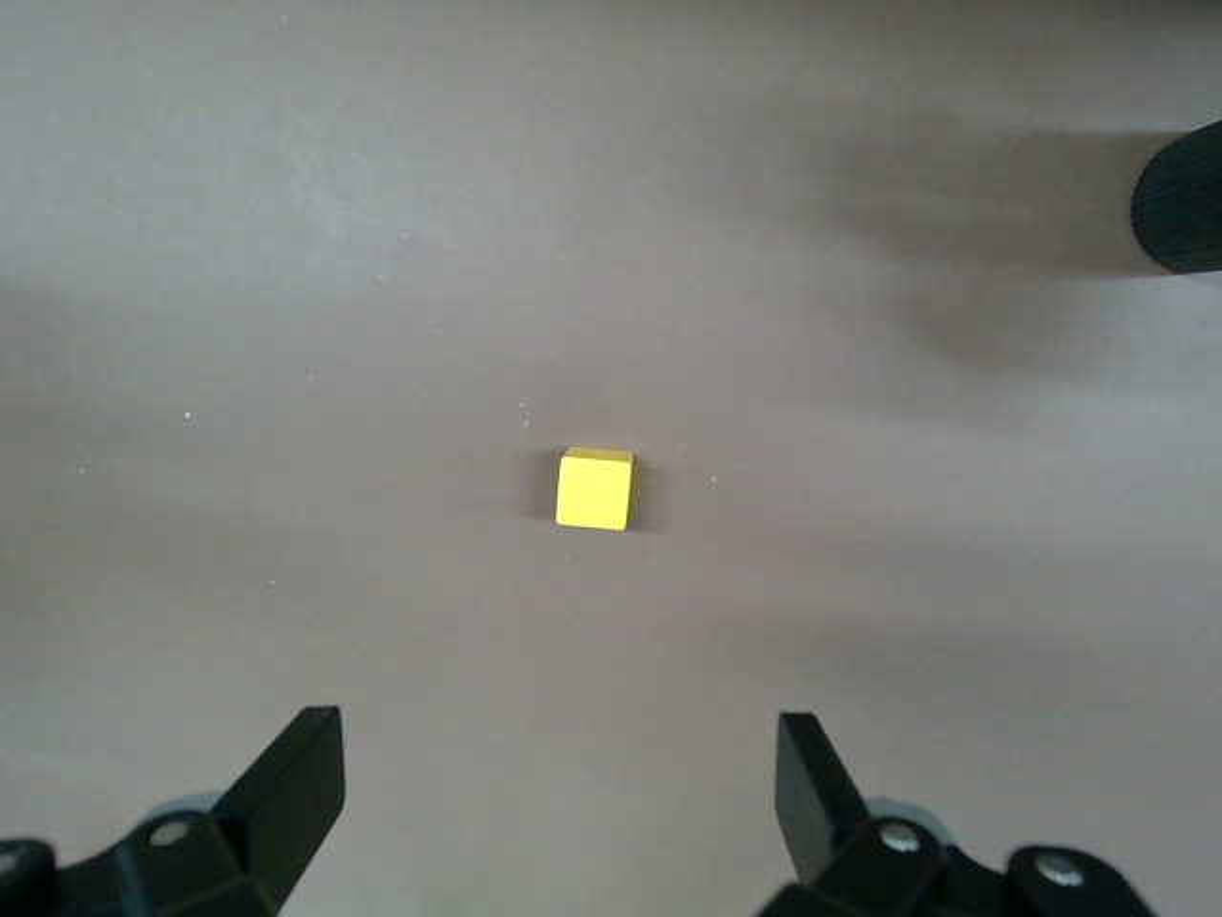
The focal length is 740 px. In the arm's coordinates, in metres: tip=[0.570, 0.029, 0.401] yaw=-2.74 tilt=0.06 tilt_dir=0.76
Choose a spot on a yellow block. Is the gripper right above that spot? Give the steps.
Yellow block: at (596, 476)
Spot straight below the gripper: (625, 475)
Error right in the image ≈ -0.021 m
Error up in the image ≈ 0.000 m
Image right, in the arm's axes = (cos(yaw), sin(yaw)) = (cos(-2.74), sin(-2.74)) = (-0.920, -0.391)
Image up, in the arm's axes = (-sin(yaw), cos(yaw)) = (0.391, -0.920)
Move = error right · image right + error up · image up = -0.021 · (-0.920, -0.391) + 0.000 · (0.391, -0.920) = (0.019, 0.008) m
New position = tip + move = (0.570, 0.029) + (0.019, 0.008) = (0.589, 0.037) m
Distance to move = √(0.019² + 0.008²) = 0.021 m
Lined up (within 0.02 m)? 0.021 ≥ 0.02, so no
